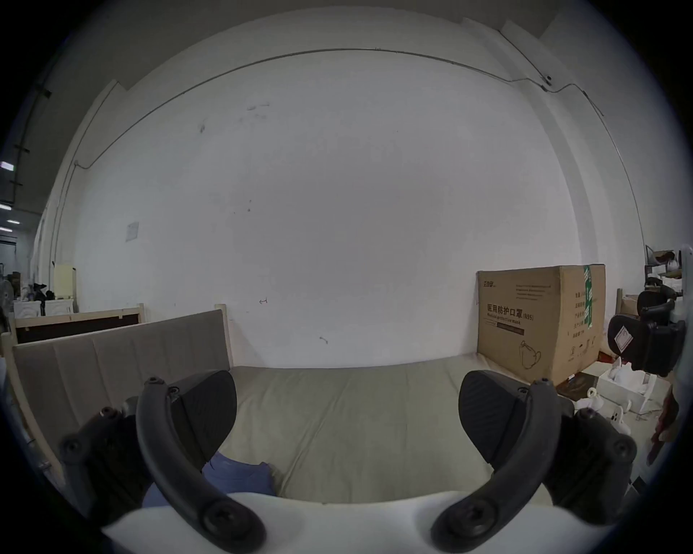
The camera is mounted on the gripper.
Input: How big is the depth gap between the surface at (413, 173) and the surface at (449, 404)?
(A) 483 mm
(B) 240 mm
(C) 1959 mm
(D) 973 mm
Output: (A) 483 mm
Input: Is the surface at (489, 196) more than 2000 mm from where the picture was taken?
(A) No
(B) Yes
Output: (A) No
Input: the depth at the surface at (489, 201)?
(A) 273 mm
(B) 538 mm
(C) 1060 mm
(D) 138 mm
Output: (C) 1060 mm
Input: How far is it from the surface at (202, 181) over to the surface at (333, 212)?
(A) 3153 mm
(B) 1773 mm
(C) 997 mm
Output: (C) 997 mm
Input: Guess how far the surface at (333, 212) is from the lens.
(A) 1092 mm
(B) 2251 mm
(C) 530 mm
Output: (A) 1092 mm
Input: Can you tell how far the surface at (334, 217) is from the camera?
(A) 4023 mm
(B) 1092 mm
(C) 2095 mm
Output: (B) 1092 mm
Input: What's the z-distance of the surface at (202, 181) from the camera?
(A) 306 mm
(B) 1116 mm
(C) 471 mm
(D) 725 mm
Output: (B) 1116 mm
